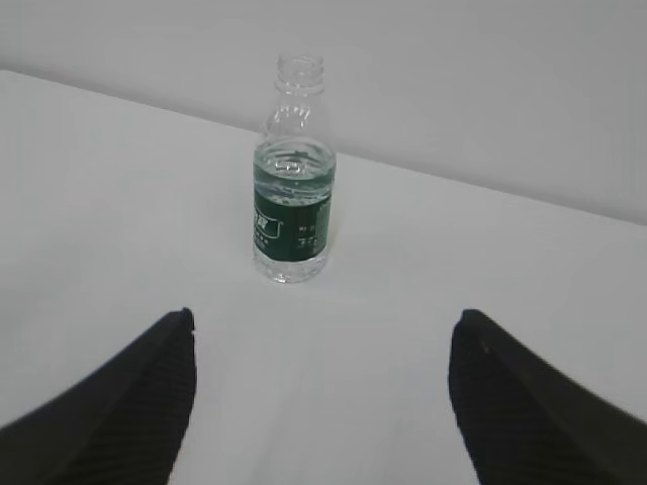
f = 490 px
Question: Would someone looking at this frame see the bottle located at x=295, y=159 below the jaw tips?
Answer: No

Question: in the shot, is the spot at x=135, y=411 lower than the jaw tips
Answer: Yes

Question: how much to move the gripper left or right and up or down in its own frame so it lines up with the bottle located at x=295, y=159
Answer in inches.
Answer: Left 0.5 in and down 1.0 in

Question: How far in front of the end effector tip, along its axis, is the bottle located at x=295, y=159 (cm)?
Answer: ~22.6 cm

